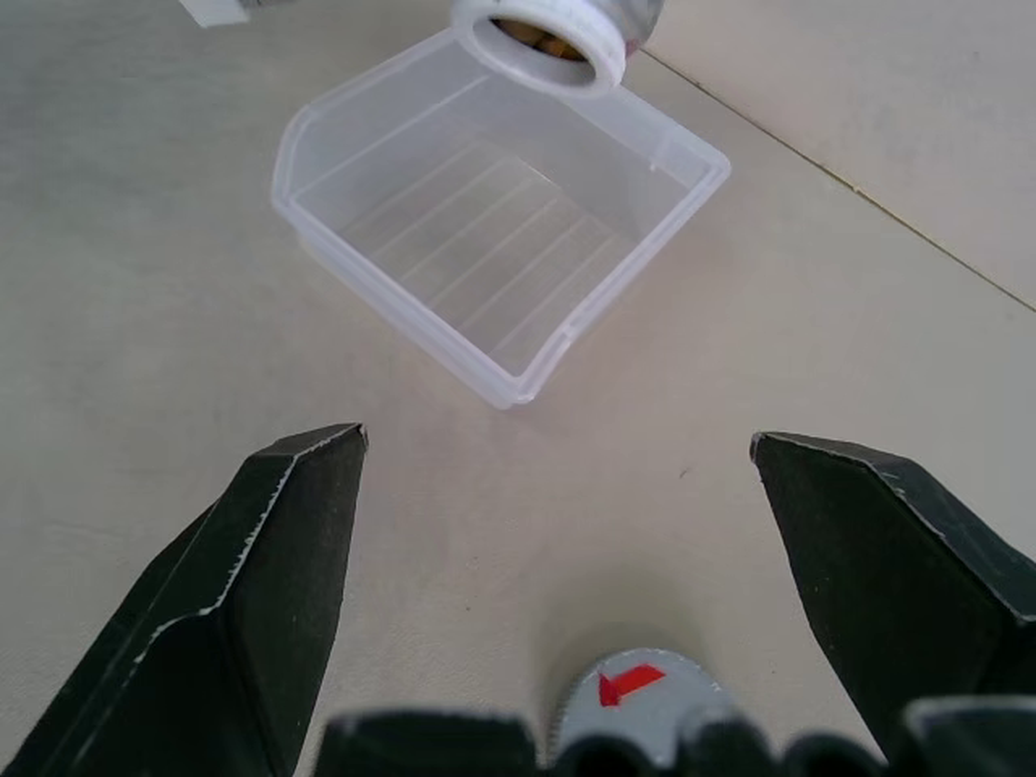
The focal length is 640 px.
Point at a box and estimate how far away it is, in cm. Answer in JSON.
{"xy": [502, 242], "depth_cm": 25.2}
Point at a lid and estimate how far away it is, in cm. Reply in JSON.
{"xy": [632, 700], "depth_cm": 16.9}
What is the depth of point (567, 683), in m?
0.180
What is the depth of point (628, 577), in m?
0.196
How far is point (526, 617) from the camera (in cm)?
18.6
